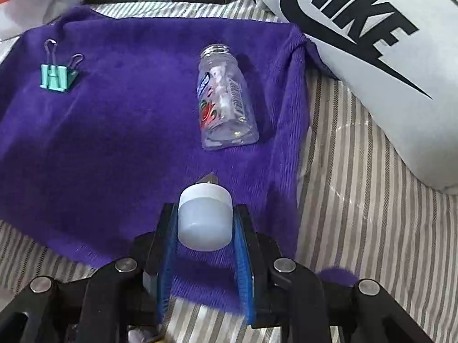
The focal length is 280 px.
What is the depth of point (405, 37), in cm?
12.5
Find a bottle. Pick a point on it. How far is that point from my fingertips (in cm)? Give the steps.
Where the fingertips would meet: pixel (208, 217), depth ≈ 12.9 cm
Bottle: pixel (226, 110), depth ≈ 17.4 cm
Forward = object depth - fingertip depth = 17.4 - 12.9 = 4.5 cm
Right of the fingertips ≈ 1.2 cm
Down from the fingertips ≈ -5.6 cm
Straight-line distance = sqrt(forward^2 + right^2 + down^2) = sqrt(4.5^2 + 1.2^2 + (-5.6)^2) = 7.3 cm
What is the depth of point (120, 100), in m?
0.238
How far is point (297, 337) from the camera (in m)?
0.048
